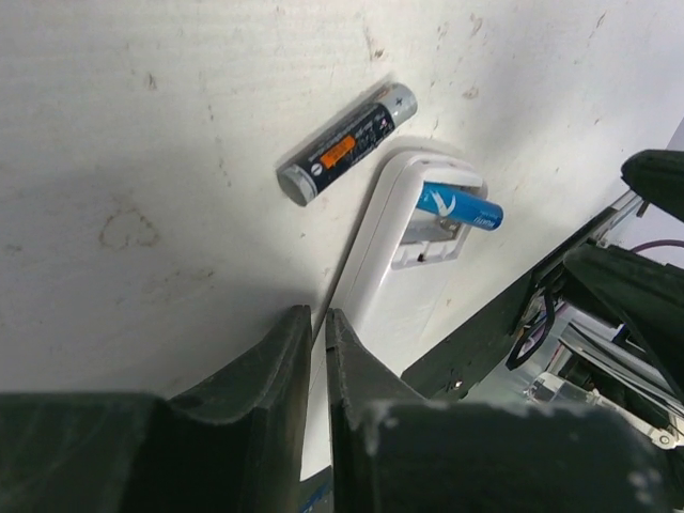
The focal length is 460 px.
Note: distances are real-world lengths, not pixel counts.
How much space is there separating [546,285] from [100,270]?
0.384 meters

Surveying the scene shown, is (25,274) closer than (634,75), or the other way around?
(25,274)

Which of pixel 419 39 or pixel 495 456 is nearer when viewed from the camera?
pixel 495 456

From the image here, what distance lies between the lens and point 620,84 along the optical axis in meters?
0.288

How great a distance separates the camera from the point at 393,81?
0.127 m

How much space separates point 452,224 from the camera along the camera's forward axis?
0.172 meters

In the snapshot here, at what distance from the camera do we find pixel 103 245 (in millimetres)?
88

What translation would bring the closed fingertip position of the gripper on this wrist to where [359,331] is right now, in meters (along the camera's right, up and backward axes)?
(0.014, -0.008, -0.013)

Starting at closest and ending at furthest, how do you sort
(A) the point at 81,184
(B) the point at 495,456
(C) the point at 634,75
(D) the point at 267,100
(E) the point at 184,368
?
(B) the point at 495,456 < (A) the point at 81,184 < (D) the point at 267,100 < (E) the point at 184,368 < (C) the point at 634,75

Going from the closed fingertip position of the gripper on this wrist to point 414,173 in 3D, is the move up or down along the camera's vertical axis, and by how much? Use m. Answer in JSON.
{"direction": "up", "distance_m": 0.043}

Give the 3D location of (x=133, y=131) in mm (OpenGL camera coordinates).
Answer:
(-37, 22, -81)

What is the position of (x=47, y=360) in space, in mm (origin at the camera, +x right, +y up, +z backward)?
(-59, -21, -91)

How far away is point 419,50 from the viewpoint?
12.8 centimetres

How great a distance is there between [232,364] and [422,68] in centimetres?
9.7

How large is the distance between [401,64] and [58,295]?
3.93 inches

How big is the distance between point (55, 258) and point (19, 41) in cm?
3.6

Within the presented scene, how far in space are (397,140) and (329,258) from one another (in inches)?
1.65

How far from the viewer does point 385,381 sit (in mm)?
85

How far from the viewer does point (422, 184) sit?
0.139 meters

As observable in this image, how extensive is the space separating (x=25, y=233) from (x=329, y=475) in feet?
0.731

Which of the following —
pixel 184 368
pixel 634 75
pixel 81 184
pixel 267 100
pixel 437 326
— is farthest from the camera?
pixel 634 75

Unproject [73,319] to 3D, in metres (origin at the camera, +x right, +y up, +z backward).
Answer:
(-0.054, -0.012, -0.091)

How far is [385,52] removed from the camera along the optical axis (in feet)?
0.389

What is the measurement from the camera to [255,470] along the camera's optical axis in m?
0.060

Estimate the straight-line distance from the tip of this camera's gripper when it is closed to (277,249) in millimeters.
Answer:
32

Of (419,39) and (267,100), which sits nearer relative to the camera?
(267,100)

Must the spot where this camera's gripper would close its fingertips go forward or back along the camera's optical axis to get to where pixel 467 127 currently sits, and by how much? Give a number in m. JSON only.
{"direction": "forward", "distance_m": 0.021}
